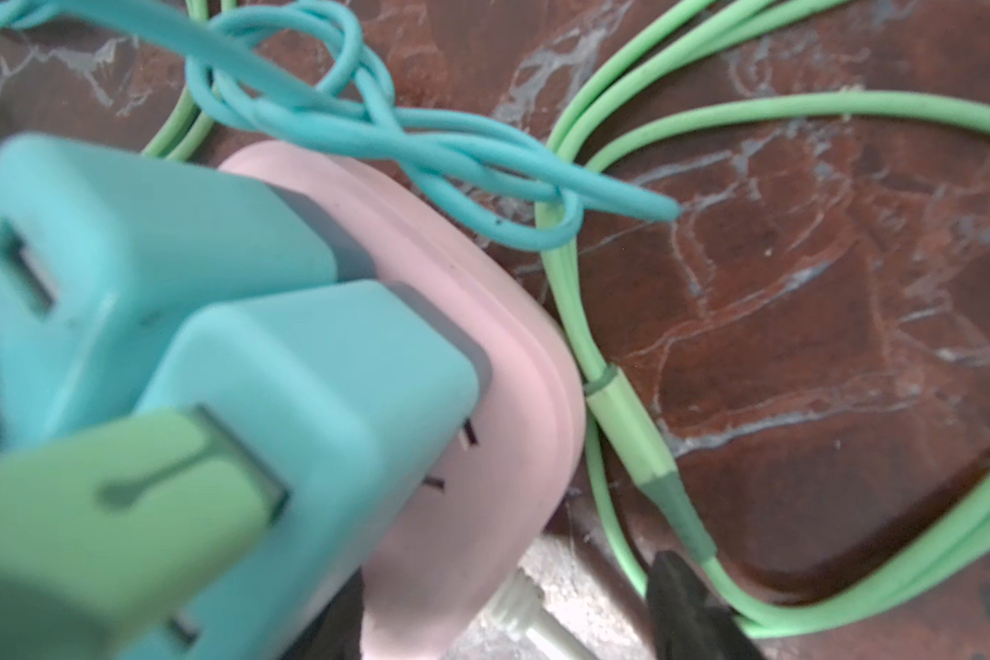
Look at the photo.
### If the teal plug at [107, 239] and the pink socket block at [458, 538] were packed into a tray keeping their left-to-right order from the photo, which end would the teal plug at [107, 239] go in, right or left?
left

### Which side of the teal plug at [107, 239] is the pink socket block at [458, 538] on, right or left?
right

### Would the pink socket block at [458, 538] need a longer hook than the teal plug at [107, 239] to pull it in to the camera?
yes

